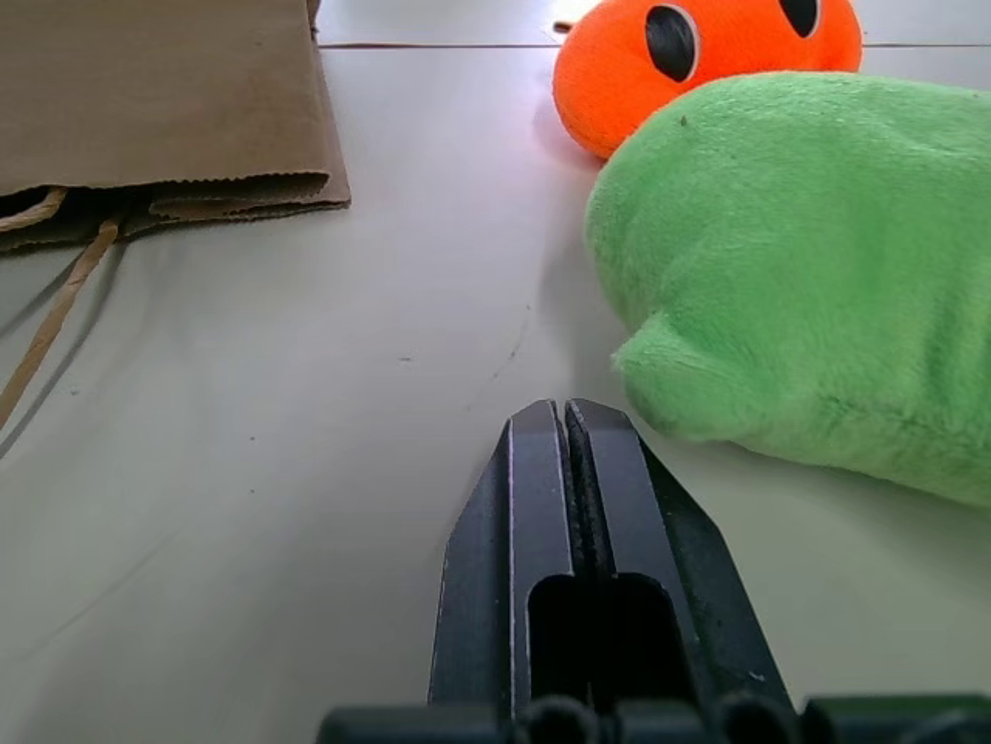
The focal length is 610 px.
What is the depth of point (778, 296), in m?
0.090
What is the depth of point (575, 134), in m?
0.173
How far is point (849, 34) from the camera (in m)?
0.171
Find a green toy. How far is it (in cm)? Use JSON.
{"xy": [805, 279], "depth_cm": 9.1}
